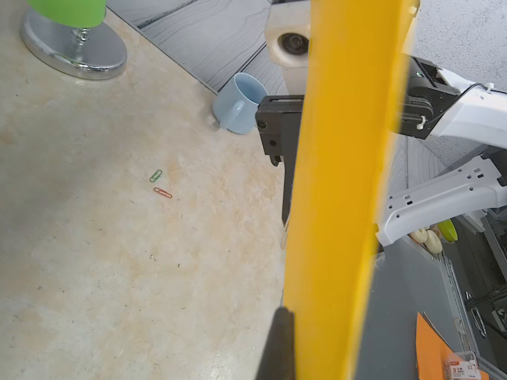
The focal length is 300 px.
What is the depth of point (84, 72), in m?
0.47
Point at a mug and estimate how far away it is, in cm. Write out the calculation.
Location: (244, 92)
Edge pixels: (228, 129), (249, 75)
Size in the image = sqrt((249 - 228)^2 + (129 - 75)^2) = 58 px
True size ≈ 12.2 cm
Distance = focal length * true size / size in the image = 300 * 12.2 / 58 = 63.1 cm
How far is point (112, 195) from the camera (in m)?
0.40
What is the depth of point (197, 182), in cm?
50.3
